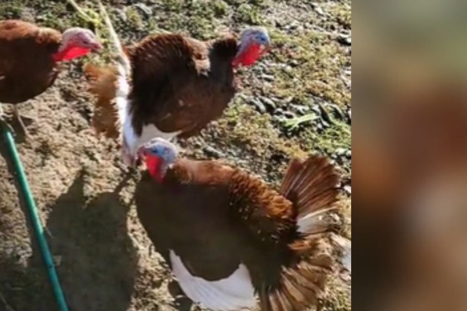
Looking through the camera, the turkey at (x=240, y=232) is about 11.6 ft away.
